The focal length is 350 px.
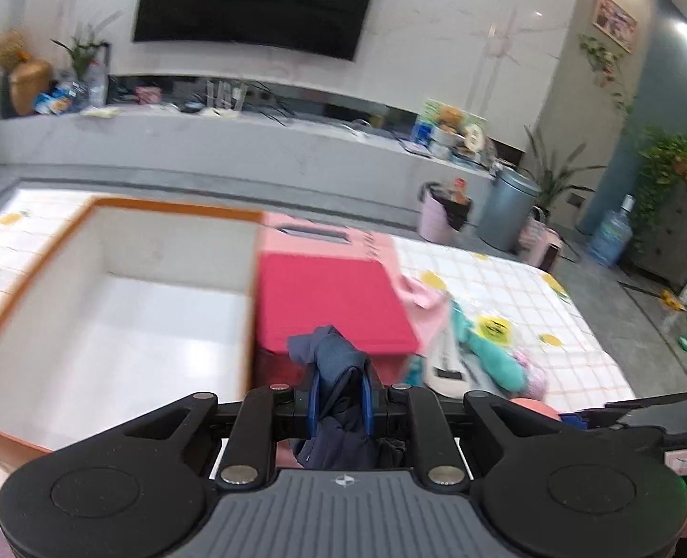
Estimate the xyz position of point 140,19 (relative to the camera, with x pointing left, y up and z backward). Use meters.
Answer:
(0.991, 1.281, -1.153)

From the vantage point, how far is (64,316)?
0.864ft

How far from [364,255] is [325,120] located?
1404 millimetres

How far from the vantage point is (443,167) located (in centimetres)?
163.8

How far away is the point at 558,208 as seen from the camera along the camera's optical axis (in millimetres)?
2099

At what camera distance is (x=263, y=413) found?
0.082m

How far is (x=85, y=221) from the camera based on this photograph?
0.945ft

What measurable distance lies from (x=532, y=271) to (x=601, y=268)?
1.930 meters

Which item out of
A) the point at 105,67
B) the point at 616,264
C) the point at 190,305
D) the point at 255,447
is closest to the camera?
the point at 255,447

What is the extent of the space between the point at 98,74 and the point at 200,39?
0.643m

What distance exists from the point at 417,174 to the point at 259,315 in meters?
1.567

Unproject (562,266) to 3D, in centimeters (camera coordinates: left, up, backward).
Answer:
(-128.1, 8.3, -178.7)

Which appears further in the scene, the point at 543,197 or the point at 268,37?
the point at 543,197

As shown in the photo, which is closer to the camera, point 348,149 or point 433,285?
point 433,285

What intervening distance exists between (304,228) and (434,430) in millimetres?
512

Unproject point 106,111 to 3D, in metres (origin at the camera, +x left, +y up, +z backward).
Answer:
(1.184, 0.847, -1.325)

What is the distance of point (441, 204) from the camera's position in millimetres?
1417

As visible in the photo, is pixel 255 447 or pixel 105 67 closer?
pixel 255 447

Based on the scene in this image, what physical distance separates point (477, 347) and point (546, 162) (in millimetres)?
1980

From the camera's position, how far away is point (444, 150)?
1.698 meters

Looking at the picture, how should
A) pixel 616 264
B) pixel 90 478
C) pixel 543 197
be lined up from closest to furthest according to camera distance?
1. pixel 90 478
2. pixel 543 197
3. pixel 616 264

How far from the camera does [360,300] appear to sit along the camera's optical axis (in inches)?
11.12

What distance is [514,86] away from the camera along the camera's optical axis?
159.4 cm
